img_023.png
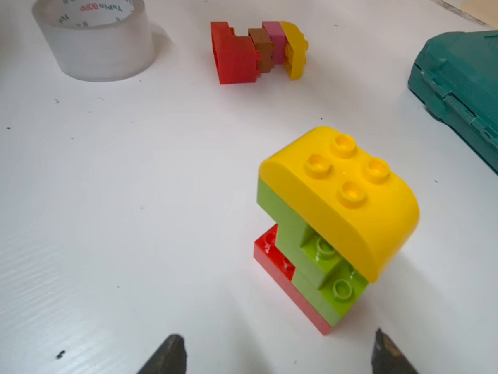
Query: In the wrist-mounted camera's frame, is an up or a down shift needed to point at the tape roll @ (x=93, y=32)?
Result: up
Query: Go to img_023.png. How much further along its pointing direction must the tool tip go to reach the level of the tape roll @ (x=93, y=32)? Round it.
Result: 9 inches
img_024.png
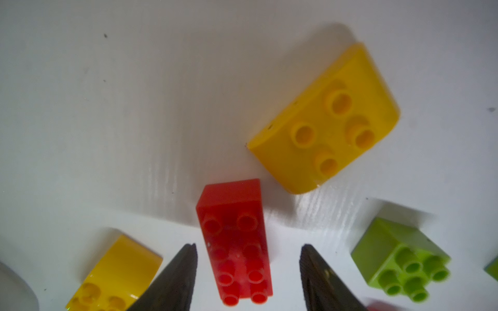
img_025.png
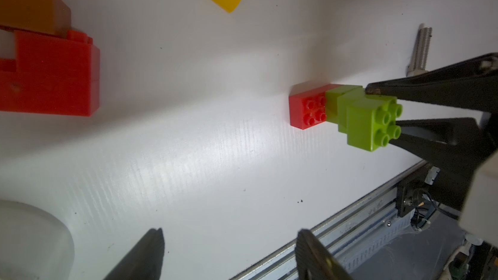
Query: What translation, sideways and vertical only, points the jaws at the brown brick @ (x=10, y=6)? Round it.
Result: 4 inches left, then 4 inches up
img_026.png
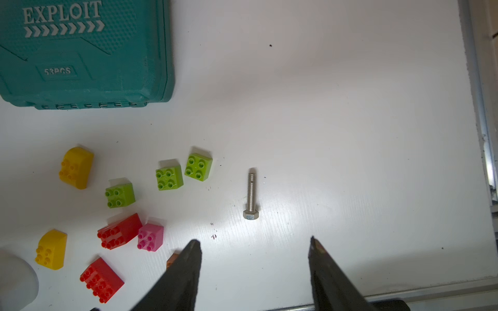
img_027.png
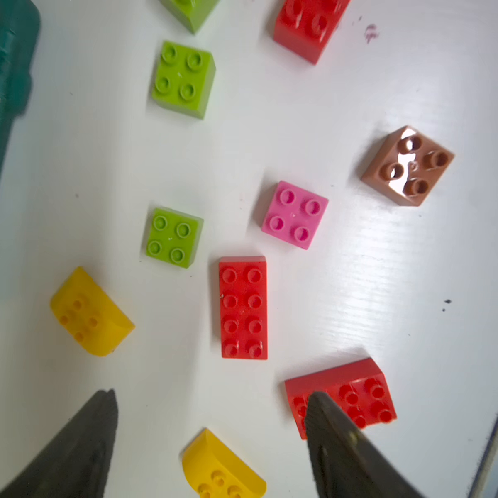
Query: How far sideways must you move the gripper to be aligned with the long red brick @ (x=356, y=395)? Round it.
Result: 4 inches right
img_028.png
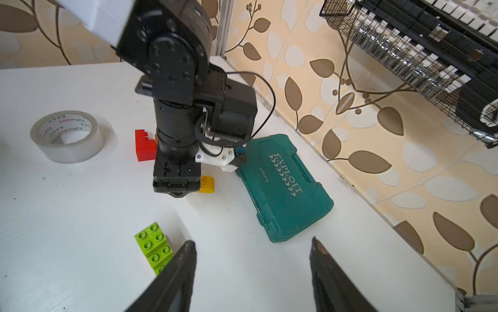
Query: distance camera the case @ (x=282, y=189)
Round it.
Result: 17 inches
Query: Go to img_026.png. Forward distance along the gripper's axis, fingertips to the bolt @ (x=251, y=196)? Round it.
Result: 6 inches
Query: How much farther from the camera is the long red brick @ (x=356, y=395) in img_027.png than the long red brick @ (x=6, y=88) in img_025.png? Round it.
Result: 3 inches
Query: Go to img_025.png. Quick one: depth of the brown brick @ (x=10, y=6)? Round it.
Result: 4 inches
